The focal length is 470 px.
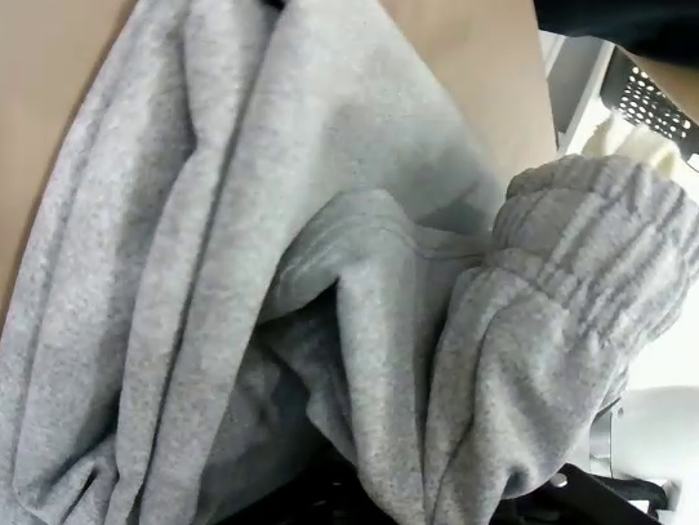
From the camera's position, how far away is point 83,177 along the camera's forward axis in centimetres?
6.4

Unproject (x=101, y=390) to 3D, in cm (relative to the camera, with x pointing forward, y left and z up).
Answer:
(7.7, 4.7, -2.4)

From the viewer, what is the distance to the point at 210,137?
0.066 meters

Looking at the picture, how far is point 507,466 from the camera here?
7.2 centimetres

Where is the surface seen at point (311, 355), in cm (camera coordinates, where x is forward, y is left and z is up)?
(8.7, 0.7, -1.8)

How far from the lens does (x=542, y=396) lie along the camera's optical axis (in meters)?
0.075

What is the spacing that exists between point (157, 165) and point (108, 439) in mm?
56

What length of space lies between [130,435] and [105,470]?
1.8cm

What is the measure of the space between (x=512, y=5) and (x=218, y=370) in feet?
0.646

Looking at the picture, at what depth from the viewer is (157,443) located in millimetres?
73

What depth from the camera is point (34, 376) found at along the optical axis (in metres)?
0.068

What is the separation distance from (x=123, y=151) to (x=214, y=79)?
0.018m

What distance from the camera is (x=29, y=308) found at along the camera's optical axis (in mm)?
67

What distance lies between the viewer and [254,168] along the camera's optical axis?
67 millimetres

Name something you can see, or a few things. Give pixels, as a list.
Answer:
- ribbed waistband (605, 249)
